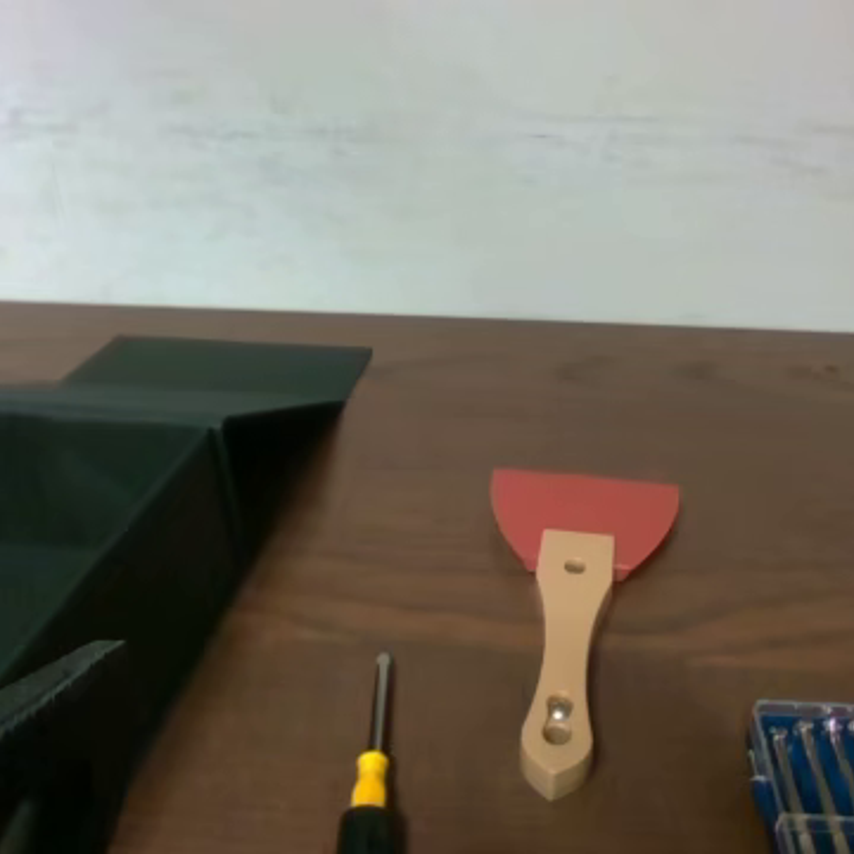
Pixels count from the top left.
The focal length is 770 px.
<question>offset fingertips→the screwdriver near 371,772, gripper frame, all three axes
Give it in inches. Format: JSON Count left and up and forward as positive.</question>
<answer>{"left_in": 1.7, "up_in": -5.4, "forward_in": 4.3}</answer>
